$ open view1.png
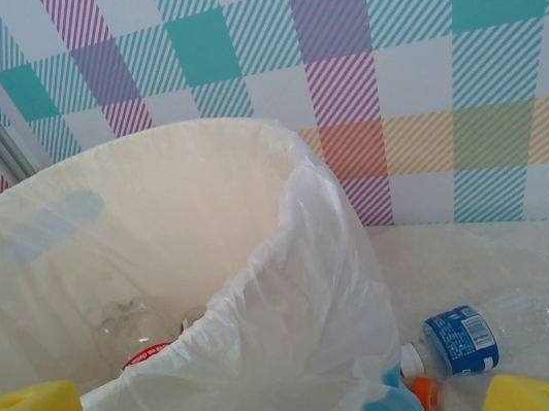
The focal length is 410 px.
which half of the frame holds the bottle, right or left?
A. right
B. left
A.
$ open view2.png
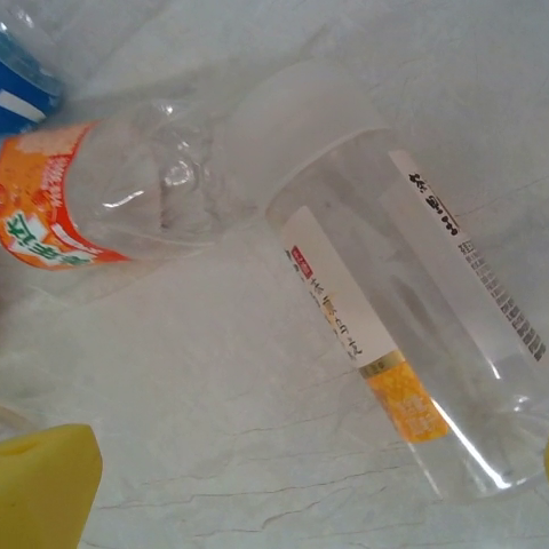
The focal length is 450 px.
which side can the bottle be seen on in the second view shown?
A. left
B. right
B.
